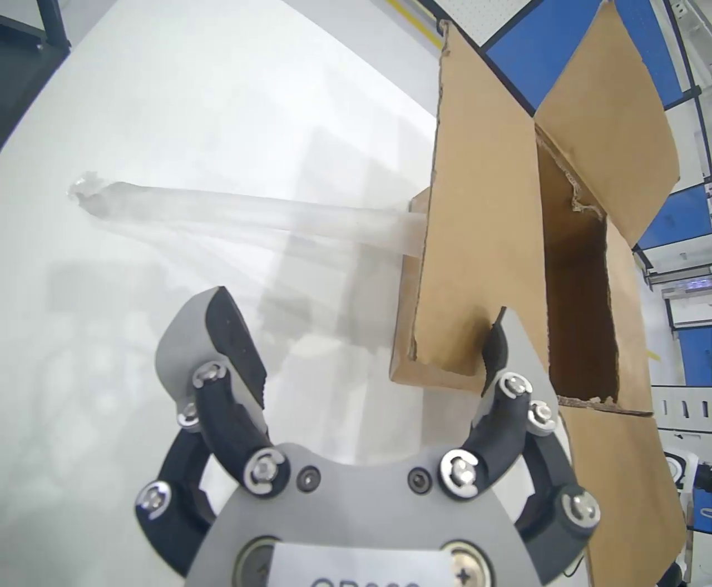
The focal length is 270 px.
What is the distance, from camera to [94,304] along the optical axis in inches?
6.66

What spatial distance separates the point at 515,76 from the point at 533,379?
270.3 cm

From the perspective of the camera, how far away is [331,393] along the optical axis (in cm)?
25.3

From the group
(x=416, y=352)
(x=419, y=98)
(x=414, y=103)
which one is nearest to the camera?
(x=416, y=352)

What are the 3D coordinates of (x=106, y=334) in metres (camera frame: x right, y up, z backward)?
(-0.174, -0.028, -0.170)

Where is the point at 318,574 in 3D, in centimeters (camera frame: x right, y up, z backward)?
(-0.8, -5.0, -4.4)

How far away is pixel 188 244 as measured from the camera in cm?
20.7

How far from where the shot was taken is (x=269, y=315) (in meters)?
0.234

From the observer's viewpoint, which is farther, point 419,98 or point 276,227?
point 419,98

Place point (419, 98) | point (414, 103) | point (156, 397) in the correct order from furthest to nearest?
point (419, 98) > point (414, 103) > point (156, 397)

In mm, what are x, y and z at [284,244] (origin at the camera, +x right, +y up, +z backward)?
(-75, 47, -252)

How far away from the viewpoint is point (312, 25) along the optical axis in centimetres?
31.6

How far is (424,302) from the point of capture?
4.26 inches

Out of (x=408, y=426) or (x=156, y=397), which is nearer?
(x=156, y=397)

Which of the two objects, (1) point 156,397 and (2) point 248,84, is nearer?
(1) point 156,397

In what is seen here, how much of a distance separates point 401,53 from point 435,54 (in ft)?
1.228

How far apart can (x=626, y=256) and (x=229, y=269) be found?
1.594 ft

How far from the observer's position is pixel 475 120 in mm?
167

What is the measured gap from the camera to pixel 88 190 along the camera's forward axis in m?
0.176

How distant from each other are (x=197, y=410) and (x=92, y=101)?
265 mm

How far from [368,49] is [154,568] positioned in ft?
6.177

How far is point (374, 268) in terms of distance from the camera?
1.006 feet

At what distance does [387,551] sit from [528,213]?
7.82 inches
